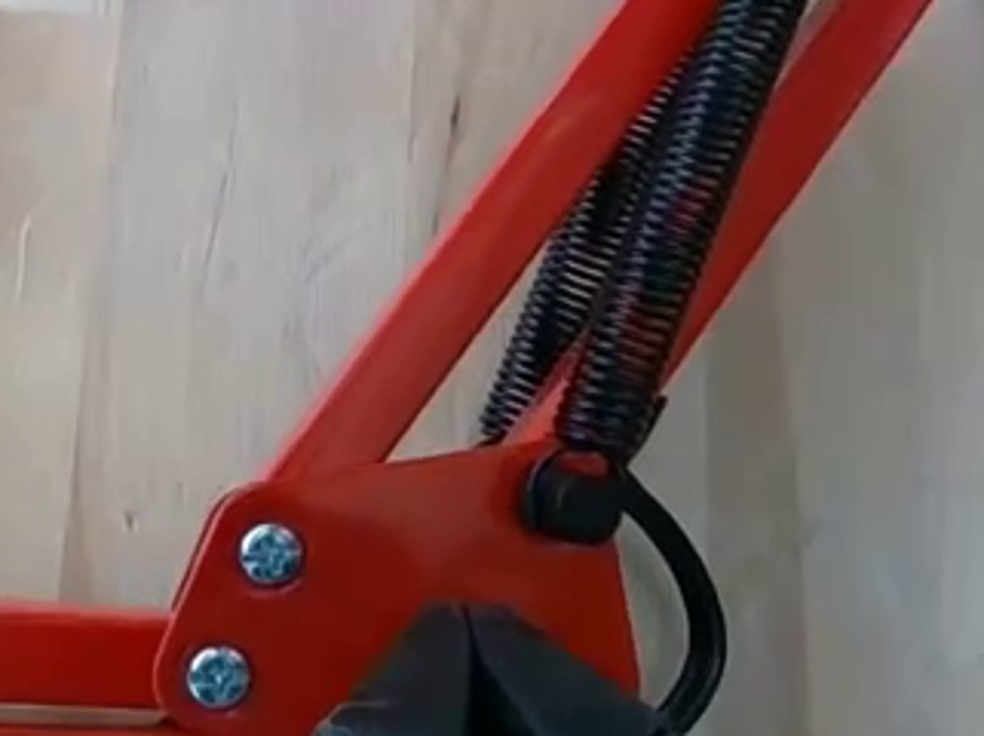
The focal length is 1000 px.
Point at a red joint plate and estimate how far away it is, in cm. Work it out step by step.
Pixel: (418, 541)
Edges: (163, 642), (614, 553)
Span in the image = √((614 − 163)² + (642 − 553)²) = 460 px
Actual span ≈ 5.1 cm
Distance = focal length × actual span ÷ span in the image = 1000 × 5.1 ÷ 460 = 11.1 cm
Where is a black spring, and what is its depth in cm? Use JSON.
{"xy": [703, 130], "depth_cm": 10.9}
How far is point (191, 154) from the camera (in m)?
0.140
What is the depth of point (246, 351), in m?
0.136
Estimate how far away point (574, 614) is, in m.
0.113
